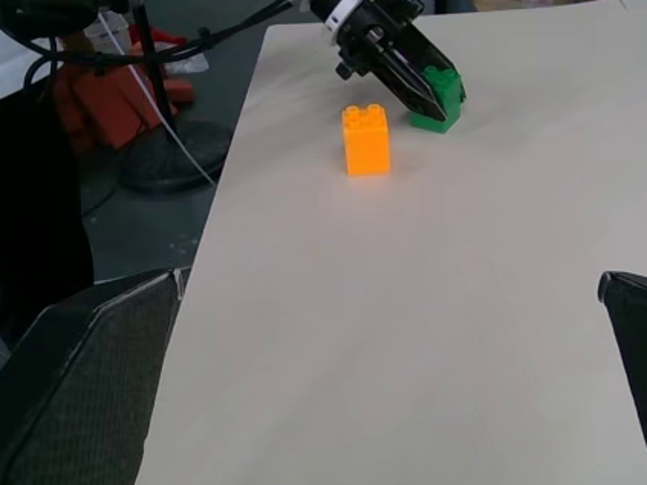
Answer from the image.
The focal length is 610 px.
* **the orange-yellow cube depth value:** 42 centimetres
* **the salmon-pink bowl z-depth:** no salmon-pink bowl in view
* **more remote of the green cube and the point at (103, 380):** the green cube
* **farther one between the point at (526, 159) and the point at (390, 98):** the point at (390, 98)
